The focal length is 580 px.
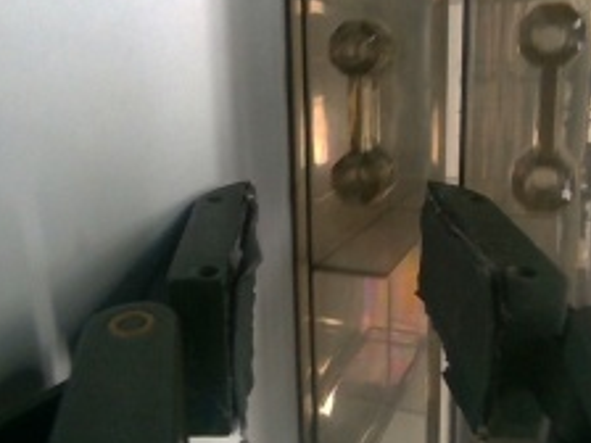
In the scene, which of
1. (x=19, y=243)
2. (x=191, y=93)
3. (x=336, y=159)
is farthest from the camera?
(x=336, y=159)

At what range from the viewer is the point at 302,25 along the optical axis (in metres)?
0.12

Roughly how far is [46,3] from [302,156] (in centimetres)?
6.6

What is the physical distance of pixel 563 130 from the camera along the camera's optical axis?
9.8 centimetres

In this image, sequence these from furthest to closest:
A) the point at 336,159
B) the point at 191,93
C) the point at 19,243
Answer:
the point at 336,159 > the point at 191,93 > the point at 19,243

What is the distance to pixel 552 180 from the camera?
0.299 ft

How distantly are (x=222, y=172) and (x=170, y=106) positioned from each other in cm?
2.0

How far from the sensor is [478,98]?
4.08 inches

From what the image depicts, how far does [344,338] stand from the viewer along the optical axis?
0.12m

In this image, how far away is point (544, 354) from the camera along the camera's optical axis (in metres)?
0.07

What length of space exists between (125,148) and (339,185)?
44 millimetres

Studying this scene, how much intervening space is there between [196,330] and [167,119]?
3.5 cm

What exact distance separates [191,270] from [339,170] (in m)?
0.05

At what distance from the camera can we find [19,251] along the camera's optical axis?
6.6 centimetres

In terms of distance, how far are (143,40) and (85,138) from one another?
1.8cm

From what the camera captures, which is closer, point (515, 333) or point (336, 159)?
point (515, 333)

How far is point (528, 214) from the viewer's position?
0.09 metres

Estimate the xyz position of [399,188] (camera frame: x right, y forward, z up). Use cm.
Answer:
(1.9, 10.4, 0.6)

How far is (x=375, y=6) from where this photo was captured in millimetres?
112

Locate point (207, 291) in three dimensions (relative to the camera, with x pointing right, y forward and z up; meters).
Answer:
(-0.010, 0.068, -0.008)

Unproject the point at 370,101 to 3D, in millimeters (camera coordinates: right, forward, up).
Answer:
(14, 110, 23)

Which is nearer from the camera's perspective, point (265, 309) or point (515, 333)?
point (515, 333)

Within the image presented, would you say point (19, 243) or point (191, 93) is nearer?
point (19, 243)
